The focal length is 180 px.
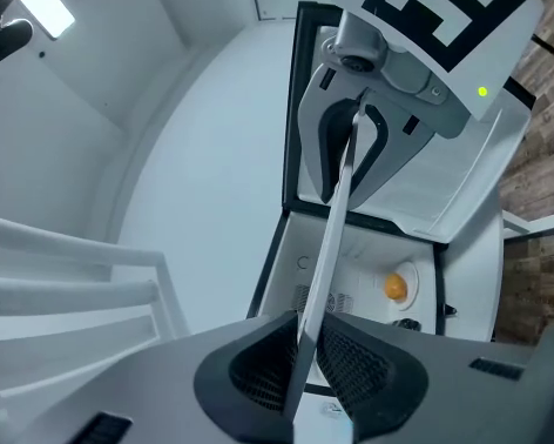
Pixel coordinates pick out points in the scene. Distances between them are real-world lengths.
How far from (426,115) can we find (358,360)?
144 mm

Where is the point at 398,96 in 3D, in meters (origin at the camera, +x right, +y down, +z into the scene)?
(0.073, -0.080, 0.081)

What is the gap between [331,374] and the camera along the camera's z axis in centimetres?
7.9

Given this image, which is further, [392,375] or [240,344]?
[240,344]

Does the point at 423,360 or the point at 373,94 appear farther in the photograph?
the point at 373,94

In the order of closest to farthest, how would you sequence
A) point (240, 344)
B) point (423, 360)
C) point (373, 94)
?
point (423, 360) → point (240, 344) → point (373, 94)

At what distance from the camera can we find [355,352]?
2.47 inches

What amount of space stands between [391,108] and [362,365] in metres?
0.146

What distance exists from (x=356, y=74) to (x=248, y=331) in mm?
158

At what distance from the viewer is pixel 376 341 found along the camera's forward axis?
5.8 centimetres

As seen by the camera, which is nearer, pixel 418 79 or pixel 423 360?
pixel 423 360

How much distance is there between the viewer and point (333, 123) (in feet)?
0.422

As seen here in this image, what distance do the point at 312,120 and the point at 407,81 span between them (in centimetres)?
7.3

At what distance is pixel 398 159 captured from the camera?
10.5cm

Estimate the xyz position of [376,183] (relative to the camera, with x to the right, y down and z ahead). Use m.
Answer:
(0.079, -0.031, 0.126)

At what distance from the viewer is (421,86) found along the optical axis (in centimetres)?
6.9

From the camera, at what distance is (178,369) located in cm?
4.6

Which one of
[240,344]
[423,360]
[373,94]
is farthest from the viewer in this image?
[373,94]

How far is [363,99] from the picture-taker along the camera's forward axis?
0.318ft

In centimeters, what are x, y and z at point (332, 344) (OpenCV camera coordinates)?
(2.8, 6.6, 8.0)

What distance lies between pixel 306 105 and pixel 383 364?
0.527ft

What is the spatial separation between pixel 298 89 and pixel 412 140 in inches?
7.20

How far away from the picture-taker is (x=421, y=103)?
7.6 cm
